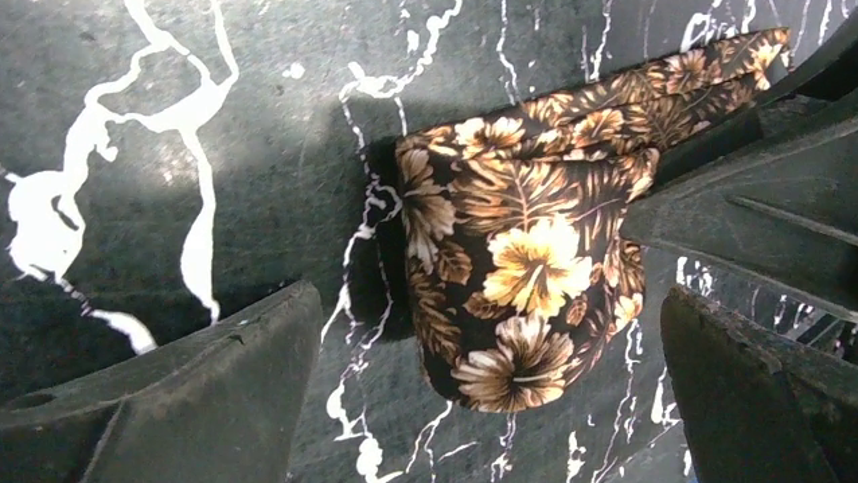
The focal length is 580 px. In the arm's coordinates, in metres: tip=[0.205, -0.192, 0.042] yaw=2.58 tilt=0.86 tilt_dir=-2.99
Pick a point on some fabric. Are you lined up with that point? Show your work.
Fabric: pixel (526, 175)
Where the gripper would land if lowered vertically: (488, 293)
Error right in the image ≈ 0.006 m
Error up in the image ≈ 0.031 m
Image right, in the arm's axes = (cos(yaw), sin(yaw)) = (cos(2.58), sin(2.58)) = (-0.846, 0.533)
Image up, in the arm's axes = (-sin(yaw), cos(yaw)) = (-0.533, -0.846)
Move = error right * image right + error up * image up = 0.006 * (-0.846, 0.533) + 0.031 * (-0.533, -0.846) = (-0.022, -0.023) m
Target = tip + move = (0.205, -0.192) + (-0.022, -0.023) = (0.183, -0.215) m
Length of the move = sqrt((-0.022)^2 + (-0.023)^2) = 0.032 m
Lined up (within 0.02 m)? 0.032 >= 0.02, so no
